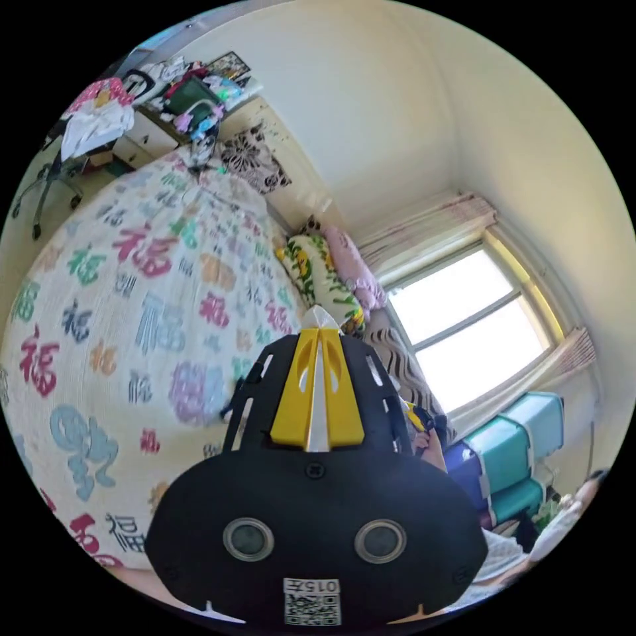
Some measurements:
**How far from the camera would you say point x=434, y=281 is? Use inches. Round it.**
65 in

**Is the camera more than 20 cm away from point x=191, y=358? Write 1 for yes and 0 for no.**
1

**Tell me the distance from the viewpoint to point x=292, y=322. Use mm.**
955 mm

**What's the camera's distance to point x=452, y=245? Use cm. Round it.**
149 cm

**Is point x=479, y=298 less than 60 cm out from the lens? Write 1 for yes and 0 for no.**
0

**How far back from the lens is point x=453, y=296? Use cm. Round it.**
151 cm

